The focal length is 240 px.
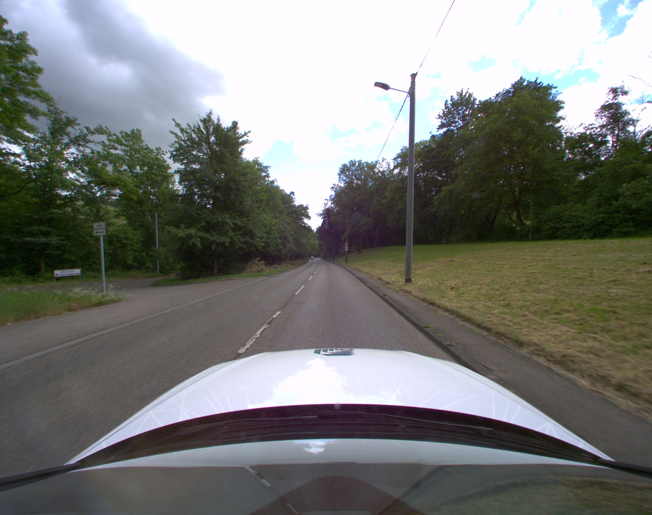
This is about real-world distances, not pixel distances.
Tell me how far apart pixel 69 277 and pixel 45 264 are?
2.58 m

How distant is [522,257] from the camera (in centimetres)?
1186

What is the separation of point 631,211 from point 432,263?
469 inches

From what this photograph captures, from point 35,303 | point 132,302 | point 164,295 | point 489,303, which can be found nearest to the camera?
point 489,303

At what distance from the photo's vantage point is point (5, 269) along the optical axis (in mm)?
22847

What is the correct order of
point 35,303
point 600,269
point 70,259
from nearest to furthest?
point 35,303 → point 600,269 → point 70,259

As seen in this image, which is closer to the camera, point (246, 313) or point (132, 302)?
point (246, 313)

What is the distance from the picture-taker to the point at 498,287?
7537 mm

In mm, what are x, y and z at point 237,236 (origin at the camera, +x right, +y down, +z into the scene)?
(-7002, -1472, 18341)

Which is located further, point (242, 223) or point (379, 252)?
point (379, 252)

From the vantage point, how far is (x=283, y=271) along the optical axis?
24.9 meters

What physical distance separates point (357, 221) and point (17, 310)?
52.2 m

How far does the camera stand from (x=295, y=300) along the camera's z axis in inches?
338

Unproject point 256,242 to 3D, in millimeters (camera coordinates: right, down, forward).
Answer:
(-6399, -1202, 21061)

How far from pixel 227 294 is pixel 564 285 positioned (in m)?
11.1

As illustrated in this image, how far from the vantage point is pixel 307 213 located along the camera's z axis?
7616 centimetres

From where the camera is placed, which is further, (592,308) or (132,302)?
(132,302)

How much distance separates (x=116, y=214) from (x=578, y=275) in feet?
146

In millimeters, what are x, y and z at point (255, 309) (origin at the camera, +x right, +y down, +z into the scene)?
(-2240, 1574, 7263)

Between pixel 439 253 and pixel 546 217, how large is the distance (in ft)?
28.9

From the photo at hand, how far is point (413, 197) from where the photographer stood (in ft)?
35.3

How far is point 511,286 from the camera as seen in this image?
733cm

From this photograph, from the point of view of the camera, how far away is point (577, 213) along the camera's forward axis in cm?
1752
